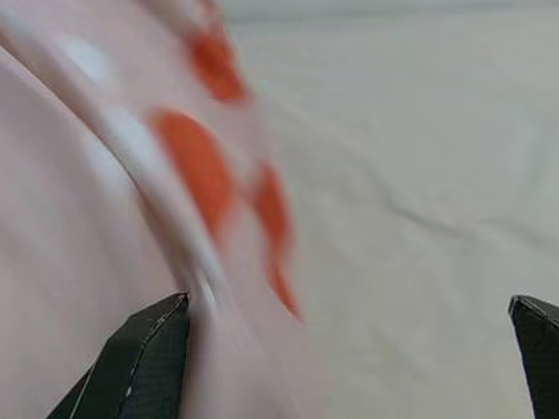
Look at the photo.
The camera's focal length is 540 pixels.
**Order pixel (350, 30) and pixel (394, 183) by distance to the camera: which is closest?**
pixel (394, 183)

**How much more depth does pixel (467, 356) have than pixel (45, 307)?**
roughly 31.4 centimetres

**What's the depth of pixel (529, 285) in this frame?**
roughly 48.4 centimetres

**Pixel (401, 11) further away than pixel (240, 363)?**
yes

